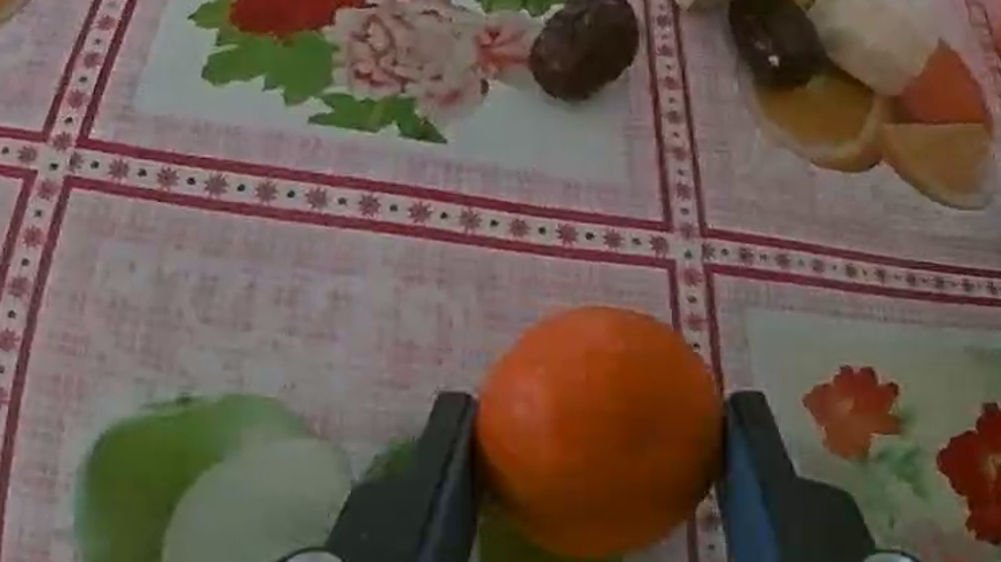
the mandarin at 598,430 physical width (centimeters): 3
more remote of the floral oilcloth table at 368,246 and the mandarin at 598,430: floral oilcloth table
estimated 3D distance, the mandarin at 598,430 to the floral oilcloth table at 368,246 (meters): 0.06
